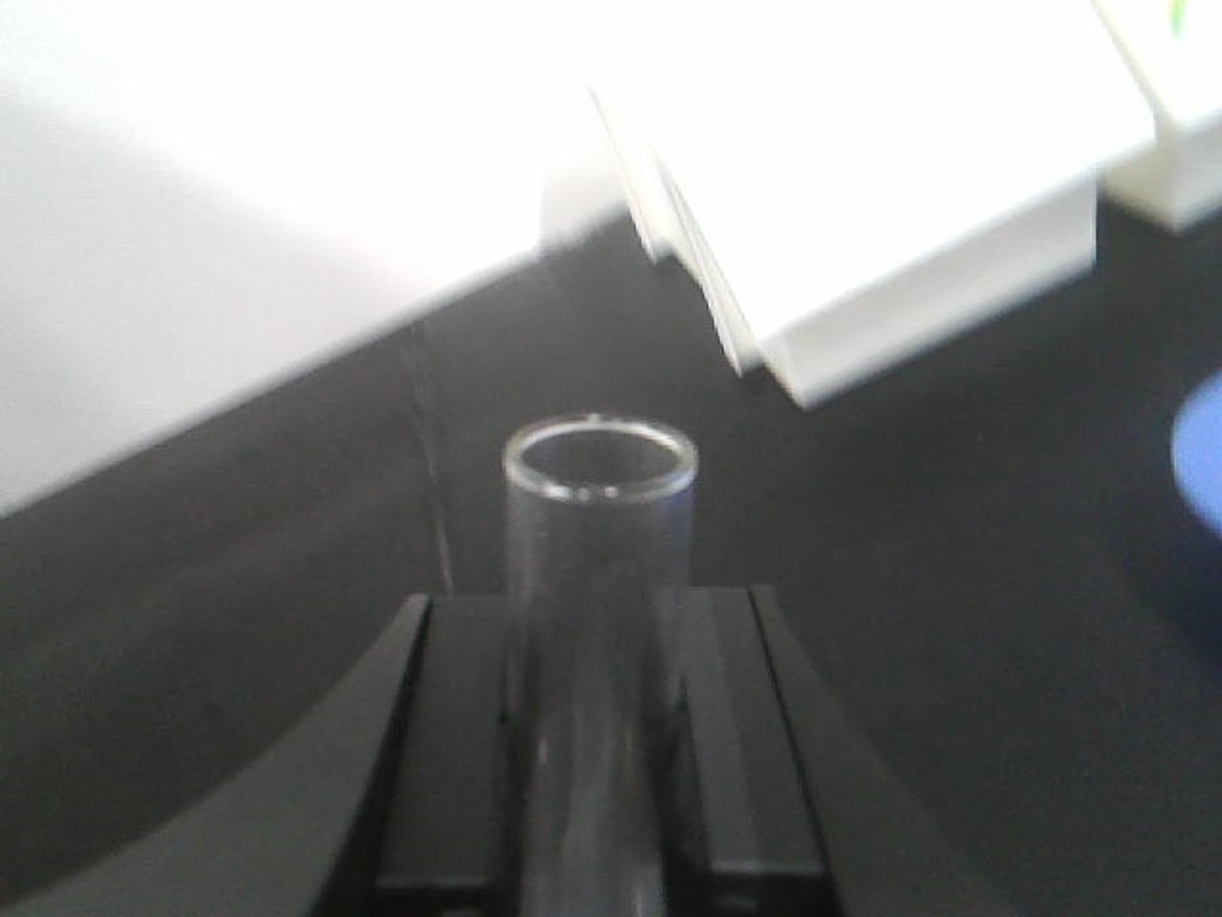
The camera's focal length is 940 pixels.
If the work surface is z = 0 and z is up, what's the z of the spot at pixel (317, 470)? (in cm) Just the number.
0.0
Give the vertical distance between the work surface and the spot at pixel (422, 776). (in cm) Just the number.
16.6
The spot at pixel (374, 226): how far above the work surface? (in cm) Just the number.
6.3
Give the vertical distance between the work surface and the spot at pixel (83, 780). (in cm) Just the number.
0.0
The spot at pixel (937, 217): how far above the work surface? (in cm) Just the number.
6.1
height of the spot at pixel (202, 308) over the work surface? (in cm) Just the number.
6.6
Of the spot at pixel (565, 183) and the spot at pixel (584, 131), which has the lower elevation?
spot at pixel (565, 183)
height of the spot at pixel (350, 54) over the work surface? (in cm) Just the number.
15.3
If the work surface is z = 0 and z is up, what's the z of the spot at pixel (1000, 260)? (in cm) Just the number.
2.5
